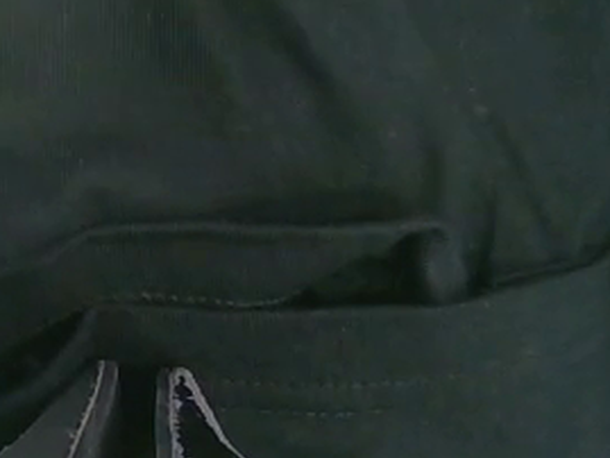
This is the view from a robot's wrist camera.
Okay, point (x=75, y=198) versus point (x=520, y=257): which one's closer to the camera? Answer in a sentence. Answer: Between point (x=75, y=198) and point (x=520, y=257), the one more in the foreground is point (x=75, y=198).
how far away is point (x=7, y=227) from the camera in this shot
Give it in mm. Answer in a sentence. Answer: The camera's distance to point (x=7, y=227) comes out to 131 millimeters.
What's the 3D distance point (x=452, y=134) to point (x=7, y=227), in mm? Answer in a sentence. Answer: The distance of point (x=452, y=134) from point (x=7, y=227) is about 83 millimeters.
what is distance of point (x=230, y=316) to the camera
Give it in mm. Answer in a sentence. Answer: Point (x=230, y=316) sits 147 millimeters from the camera.
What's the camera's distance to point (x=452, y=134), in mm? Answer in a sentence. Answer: Point (x=452, y=134) sits 168 millimeters from the camera.
